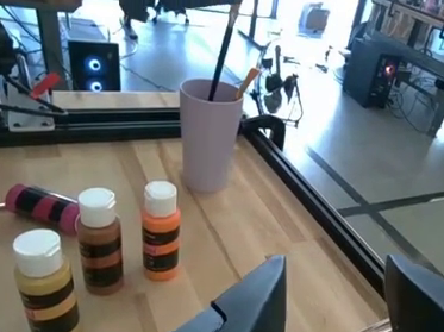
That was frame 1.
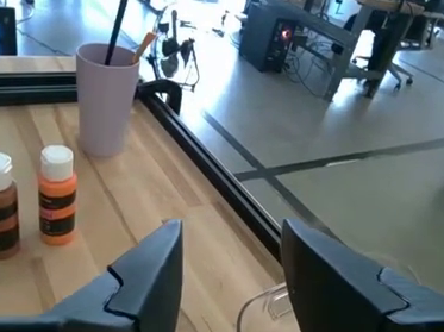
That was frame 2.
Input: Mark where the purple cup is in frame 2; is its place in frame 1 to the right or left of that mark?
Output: right
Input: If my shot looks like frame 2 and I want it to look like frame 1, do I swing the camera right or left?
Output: left
